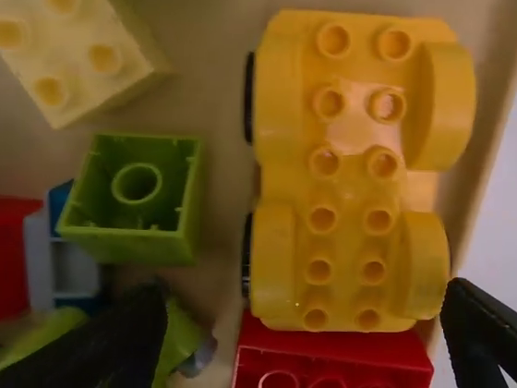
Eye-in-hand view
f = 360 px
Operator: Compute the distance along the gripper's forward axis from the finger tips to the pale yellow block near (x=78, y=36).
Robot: Close to 28 millimetres.
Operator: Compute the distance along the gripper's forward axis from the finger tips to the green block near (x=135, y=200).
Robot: Close to 22 millimetres.
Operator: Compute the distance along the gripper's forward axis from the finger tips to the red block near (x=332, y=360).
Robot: Close to 5 millimetres.
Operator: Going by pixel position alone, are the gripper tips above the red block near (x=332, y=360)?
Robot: Yes.
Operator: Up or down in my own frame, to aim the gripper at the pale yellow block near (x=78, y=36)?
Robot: It's up in the gripper's frame.
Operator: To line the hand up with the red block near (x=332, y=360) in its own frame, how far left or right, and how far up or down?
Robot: Move the gripper 9 millimetres to the right and 31 millimetres down.
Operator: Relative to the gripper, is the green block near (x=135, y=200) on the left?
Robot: Yes
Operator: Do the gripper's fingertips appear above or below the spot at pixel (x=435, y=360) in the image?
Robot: The gripper's fingertips appear above the spot at pixel (x=435, y=360) in the image.
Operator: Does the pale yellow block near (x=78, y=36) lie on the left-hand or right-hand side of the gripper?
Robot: Left.
